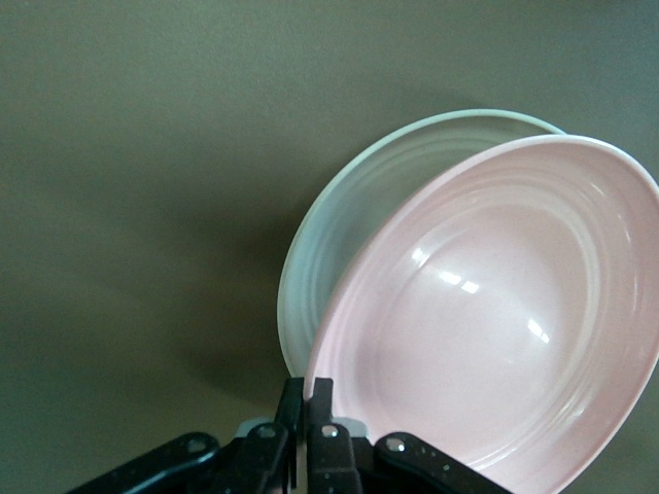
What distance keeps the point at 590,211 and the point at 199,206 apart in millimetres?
174

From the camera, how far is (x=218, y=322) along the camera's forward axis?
21.8 centimetres

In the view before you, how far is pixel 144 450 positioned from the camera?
0.773ft

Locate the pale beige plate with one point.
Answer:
(336, 236)

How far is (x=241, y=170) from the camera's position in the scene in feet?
0.64

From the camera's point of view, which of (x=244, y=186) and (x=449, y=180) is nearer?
(x=449, y=180)

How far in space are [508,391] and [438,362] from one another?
0.134 ft

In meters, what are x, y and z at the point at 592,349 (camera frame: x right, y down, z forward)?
(0.122, 0.046, 0.186)

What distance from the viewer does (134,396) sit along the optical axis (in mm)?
223

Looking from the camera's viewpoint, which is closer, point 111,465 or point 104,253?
point 104,253

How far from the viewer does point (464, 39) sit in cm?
19.6

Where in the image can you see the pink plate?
(493, 320)

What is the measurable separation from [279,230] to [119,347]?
10.7 cm

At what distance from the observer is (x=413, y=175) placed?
0.649ft

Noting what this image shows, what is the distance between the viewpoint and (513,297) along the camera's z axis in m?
0.17

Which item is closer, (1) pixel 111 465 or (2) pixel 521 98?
(2) pixel 521 98

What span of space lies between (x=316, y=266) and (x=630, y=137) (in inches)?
7.78

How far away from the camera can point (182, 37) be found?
173 mm

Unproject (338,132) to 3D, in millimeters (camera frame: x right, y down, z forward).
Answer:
(3, -59, 199)
